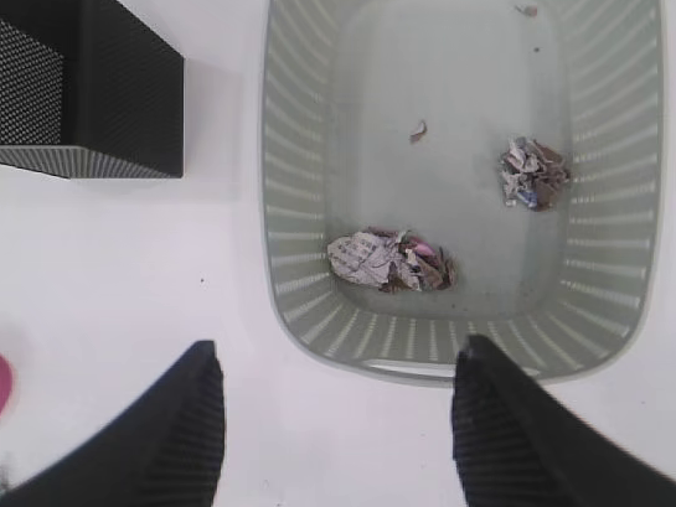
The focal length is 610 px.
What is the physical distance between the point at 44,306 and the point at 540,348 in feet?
0.913

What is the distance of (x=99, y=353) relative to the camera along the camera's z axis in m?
0.359

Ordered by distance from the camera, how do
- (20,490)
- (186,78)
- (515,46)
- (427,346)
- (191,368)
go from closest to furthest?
(20,490) < (191,368) < (427,346) < (515,46) < (186,78)

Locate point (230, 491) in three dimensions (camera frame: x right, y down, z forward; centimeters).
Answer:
(-6.0, 13.3, 34.8)

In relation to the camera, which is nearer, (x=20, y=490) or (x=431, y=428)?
(x=20, y=490)

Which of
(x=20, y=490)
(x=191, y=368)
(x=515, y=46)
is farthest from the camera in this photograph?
(x=515, y=46)

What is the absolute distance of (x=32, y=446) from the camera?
36.3cm

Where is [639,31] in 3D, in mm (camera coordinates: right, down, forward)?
(124, -91, 248)

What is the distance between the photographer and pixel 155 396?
0.312 ft

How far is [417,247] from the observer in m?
0.303

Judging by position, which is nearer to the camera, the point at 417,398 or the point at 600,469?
the point at 600,469

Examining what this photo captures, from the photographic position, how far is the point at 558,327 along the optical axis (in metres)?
0.288

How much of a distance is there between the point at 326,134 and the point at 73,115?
0.492ft

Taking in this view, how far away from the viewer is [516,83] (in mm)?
325

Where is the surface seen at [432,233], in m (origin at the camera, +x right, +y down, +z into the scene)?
(0.051, -0.011, 0.331)

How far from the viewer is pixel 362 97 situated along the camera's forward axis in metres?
0.336

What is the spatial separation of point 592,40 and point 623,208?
0.089 metres

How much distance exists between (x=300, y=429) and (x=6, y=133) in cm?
21.8

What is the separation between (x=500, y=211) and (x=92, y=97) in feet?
0.680

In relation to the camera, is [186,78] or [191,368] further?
[186,78]

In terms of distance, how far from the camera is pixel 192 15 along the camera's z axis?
0.353 metres

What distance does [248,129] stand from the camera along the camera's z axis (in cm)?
34.9

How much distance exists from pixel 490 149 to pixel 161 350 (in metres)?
0.217
